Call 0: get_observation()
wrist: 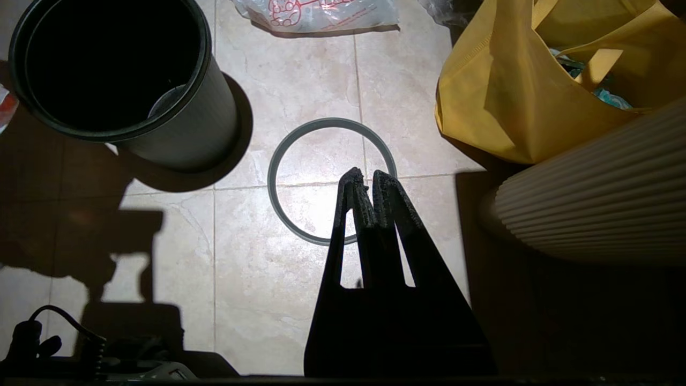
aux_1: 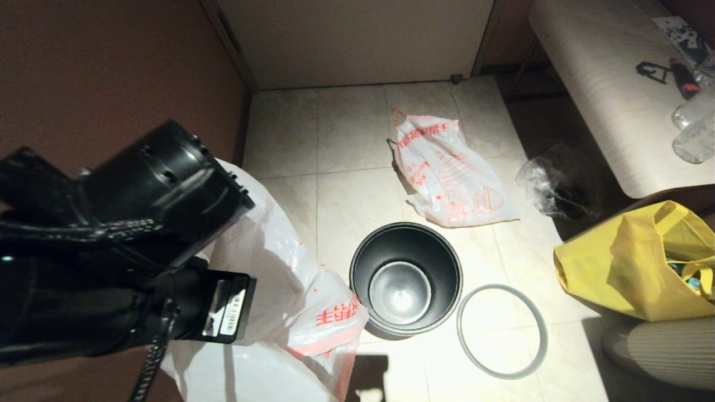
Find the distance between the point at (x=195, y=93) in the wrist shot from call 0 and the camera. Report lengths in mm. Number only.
425

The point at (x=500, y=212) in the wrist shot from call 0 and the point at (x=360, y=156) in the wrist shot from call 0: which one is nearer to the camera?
point at (x=500, y=212) in the wrist shot from call 0

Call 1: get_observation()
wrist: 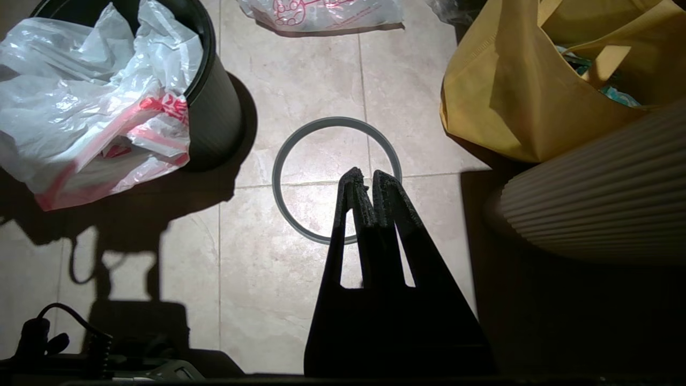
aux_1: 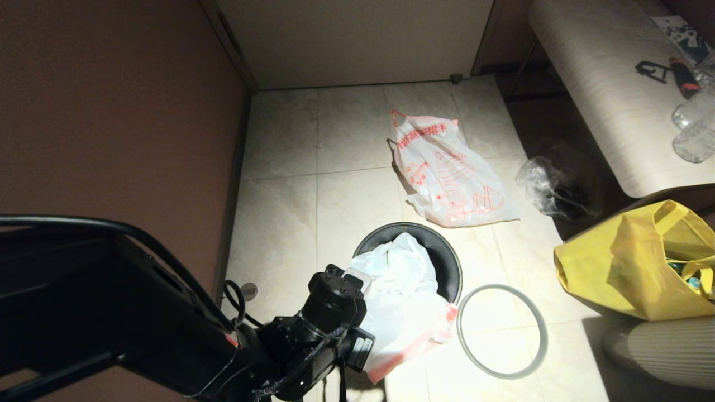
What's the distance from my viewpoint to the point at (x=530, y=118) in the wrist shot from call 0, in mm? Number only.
527

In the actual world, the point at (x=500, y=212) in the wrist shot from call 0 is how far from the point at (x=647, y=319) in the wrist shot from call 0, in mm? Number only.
375

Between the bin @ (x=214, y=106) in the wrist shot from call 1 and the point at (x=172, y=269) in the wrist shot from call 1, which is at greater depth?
point at (x=172, y=269) in the wrist shot from call 1

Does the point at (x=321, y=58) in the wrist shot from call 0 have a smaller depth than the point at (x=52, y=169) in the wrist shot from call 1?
nope

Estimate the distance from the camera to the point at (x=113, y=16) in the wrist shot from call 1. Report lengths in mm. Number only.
476

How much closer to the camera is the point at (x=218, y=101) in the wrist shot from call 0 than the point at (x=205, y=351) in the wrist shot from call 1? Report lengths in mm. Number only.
88

